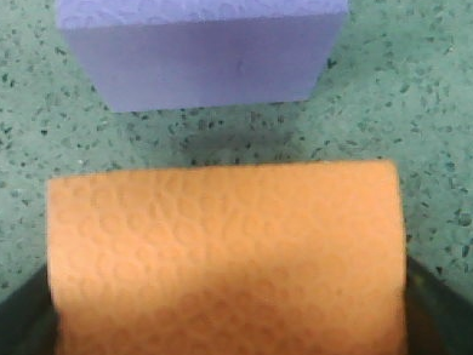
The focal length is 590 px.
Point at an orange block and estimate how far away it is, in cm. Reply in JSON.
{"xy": [229, 297], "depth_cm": 9.7}
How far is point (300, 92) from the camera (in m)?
0.168
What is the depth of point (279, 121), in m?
0.176
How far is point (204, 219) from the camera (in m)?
0.099
